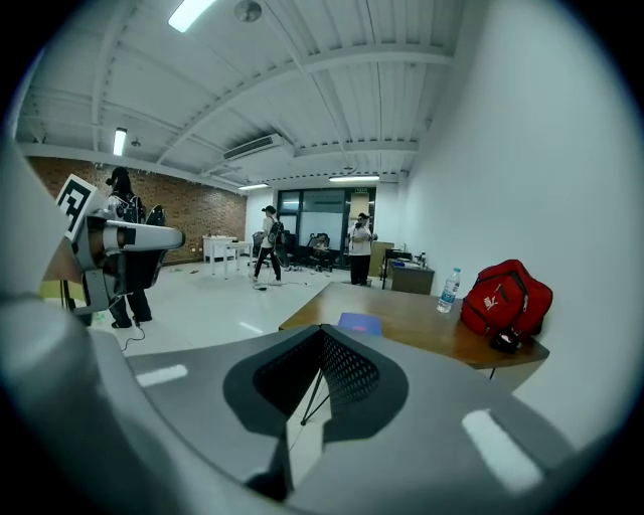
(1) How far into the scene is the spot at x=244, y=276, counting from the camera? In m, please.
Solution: 3.21
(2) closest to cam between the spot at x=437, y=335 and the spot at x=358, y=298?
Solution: spot at x=437, y=335
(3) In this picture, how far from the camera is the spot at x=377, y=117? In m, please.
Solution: 1.75
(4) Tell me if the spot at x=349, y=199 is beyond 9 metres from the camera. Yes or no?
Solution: no
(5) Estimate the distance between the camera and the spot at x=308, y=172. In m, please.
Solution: 4.09
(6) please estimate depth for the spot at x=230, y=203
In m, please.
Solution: 4.87
